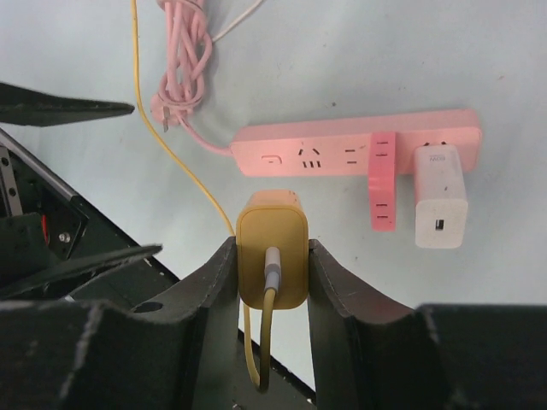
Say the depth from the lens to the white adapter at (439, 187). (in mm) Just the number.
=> 219
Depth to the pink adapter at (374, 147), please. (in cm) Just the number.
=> 22.9
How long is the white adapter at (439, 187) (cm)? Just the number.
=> 7.5
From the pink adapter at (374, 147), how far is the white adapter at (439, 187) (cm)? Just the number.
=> 5.0
